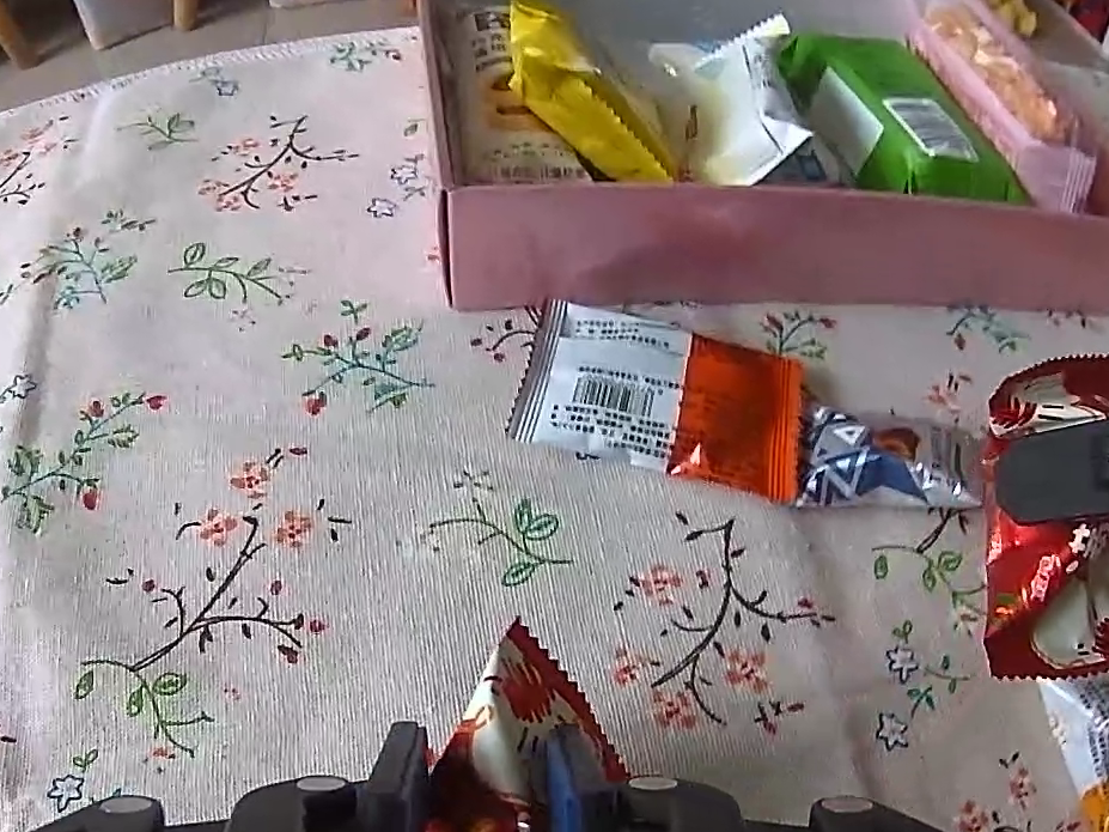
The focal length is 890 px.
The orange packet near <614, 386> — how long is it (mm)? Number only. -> 75
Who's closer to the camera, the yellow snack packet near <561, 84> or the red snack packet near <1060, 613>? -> red snack packet
